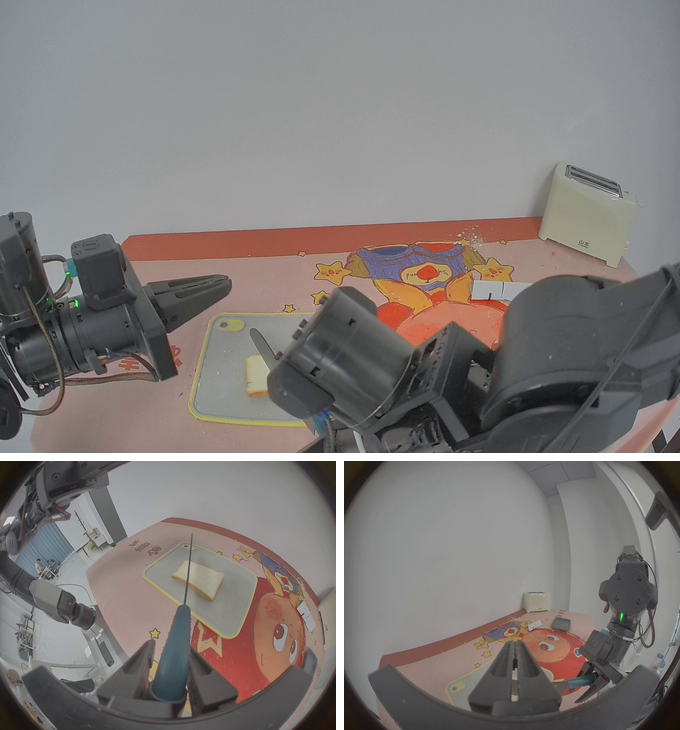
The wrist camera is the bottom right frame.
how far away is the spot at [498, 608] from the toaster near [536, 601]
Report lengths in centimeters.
They're about 32.4 cm apart.
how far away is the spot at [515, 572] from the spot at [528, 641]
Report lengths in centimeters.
They're about 53.1 cm apart.
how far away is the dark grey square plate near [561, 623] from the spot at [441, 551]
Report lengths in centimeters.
They're about 75.8 cm apart.
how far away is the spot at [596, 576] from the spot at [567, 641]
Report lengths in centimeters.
They're about 123.1 cm apart.
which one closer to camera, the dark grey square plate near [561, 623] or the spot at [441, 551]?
The closer one is the spot at [441, 551].
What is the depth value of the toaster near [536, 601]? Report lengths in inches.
The depth is 29.5 in.
